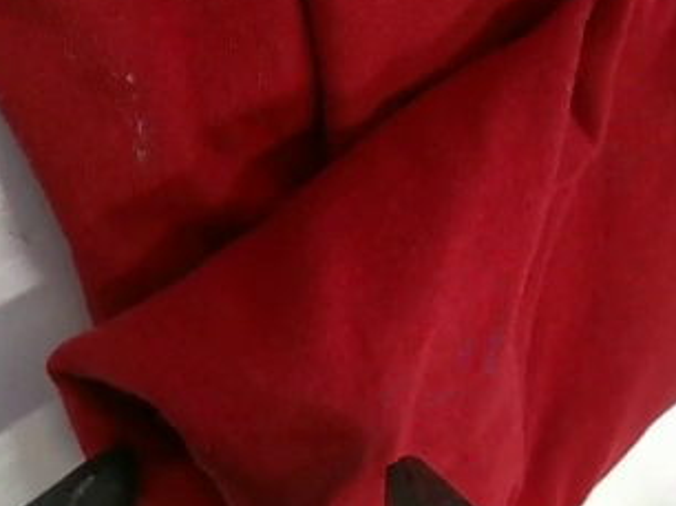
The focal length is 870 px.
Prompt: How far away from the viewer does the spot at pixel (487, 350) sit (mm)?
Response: 182 mm

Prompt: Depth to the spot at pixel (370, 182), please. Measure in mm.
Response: 160 mm

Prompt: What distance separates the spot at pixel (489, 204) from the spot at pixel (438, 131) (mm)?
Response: 17 mm

